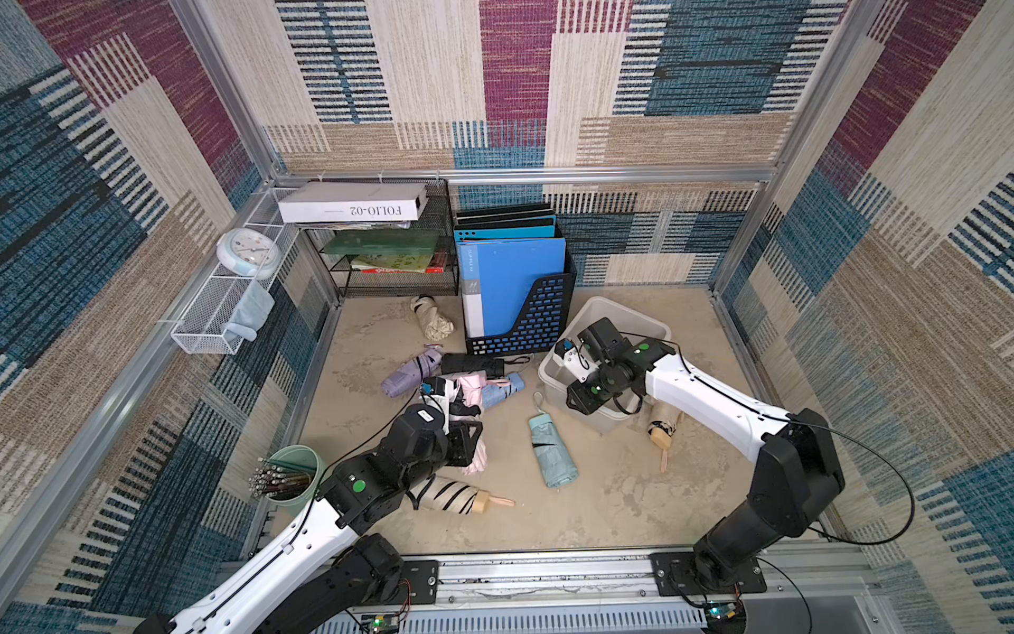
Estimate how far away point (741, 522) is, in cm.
56.6
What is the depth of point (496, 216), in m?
1.012
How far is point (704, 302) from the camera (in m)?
1.213
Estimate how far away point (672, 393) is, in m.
0.570
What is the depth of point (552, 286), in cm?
90.7
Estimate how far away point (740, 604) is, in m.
0.731
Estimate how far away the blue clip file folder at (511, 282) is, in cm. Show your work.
Edge pixels: (511, 236), (511, 329)
Real size ≈ 22.8 cm
Size in the image = 329 − 236 = 93 px
Focal length ≈ 400 px
Depth = focal length × real size / size in the image = 400 × 22.8 / 93 = 98.1 cm
